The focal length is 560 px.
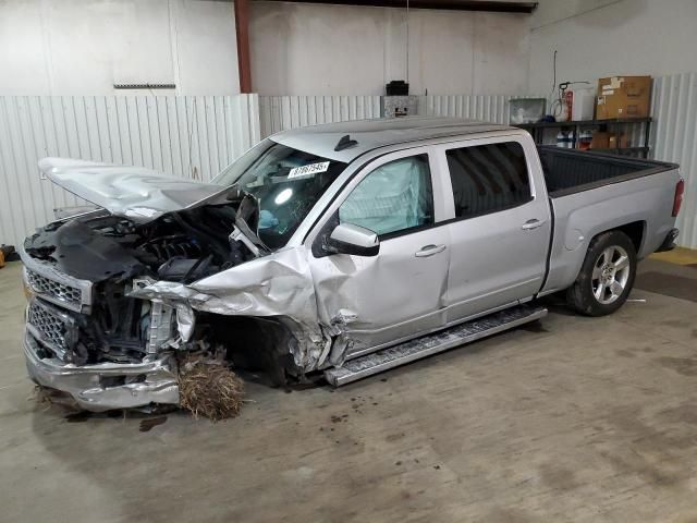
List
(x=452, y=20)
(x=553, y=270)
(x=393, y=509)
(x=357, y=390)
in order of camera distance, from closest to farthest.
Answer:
(x=393, y=509) → (x=357, y=390) → (x=553, y=270) → (x=452, y=20)

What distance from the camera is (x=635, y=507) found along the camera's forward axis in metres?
2.73

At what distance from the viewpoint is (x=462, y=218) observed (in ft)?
13.2

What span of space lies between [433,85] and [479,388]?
773 cm

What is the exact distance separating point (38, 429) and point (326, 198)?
2.33m

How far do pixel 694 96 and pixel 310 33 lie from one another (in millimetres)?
5757

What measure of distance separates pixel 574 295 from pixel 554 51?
22.1ft

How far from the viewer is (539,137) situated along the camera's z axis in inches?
378

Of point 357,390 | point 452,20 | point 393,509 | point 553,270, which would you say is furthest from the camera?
point 452,20

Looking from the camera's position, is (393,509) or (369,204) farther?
(369,204)

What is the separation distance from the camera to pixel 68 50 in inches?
314

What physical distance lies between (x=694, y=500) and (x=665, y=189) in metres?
3.27

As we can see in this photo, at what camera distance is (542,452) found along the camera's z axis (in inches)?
125

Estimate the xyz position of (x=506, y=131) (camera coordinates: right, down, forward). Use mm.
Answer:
(1267, -1040, 4488)

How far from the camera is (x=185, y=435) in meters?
3.44

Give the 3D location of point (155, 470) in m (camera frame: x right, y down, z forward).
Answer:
(-1.07, 1.15, 3.10)

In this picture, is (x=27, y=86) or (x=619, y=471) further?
(x=27, y=86)

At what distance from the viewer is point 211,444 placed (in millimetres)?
3336

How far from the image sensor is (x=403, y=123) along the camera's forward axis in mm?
4637

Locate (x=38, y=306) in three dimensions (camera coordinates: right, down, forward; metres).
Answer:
(-1.91, 0.28, 3.47)

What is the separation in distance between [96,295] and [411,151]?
221cm

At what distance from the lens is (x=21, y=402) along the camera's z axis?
12.7ft

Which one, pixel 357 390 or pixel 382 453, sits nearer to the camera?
pixel 382 453
